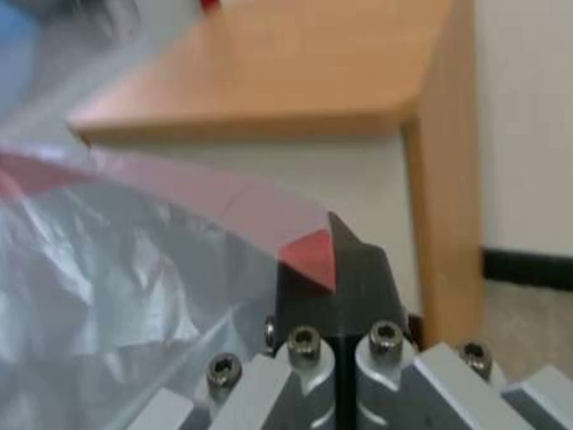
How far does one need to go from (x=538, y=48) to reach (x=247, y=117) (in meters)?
0.455

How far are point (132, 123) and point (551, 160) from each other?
0.603 metres

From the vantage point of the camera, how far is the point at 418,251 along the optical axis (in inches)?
13.79

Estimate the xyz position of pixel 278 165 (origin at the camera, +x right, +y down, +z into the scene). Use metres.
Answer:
(-0.007, -0.033, 0.366)

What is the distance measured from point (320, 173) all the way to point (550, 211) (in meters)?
0.516

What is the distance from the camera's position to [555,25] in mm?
535

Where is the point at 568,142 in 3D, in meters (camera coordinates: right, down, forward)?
(0.423, -0.081, 0.601)

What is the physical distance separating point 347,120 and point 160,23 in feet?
3.014

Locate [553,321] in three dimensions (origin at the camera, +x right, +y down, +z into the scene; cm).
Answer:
(43.2, 13.0, 65.6)

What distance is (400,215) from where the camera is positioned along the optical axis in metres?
0.338

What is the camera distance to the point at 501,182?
67.5 centimetres

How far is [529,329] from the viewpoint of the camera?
0.658m

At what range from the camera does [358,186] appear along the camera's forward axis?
0.340 metres

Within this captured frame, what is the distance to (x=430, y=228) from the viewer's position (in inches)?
13.83

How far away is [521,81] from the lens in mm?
586

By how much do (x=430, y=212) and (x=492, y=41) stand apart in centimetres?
34.3

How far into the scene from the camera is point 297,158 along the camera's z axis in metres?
0.351

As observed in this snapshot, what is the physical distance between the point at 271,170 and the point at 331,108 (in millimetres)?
88
